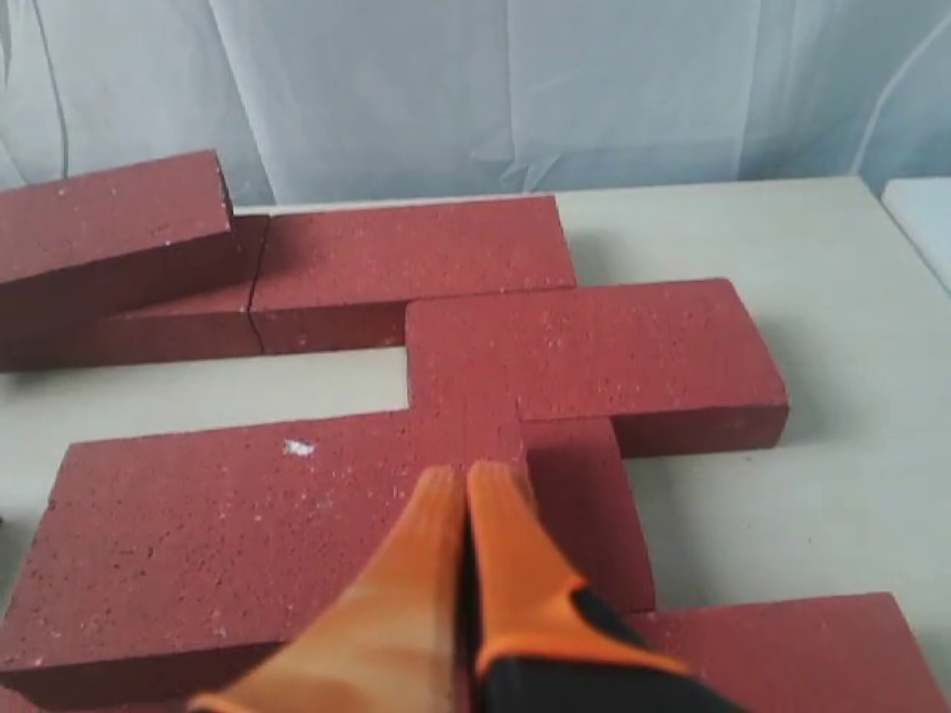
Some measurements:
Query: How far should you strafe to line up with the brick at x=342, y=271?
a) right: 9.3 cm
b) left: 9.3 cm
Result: b
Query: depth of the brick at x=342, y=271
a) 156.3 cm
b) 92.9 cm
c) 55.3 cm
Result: c
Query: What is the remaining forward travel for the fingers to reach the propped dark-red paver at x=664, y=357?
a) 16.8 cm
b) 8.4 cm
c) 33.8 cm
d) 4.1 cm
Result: c
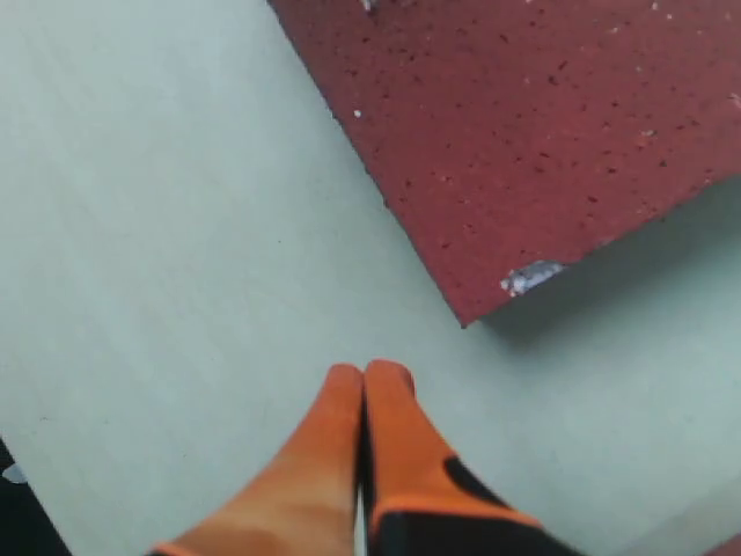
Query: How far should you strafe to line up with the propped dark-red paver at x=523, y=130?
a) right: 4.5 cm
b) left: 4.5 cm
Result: a
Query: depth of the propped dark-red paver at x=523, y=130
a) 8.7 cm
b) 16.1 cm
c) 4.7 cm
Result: b
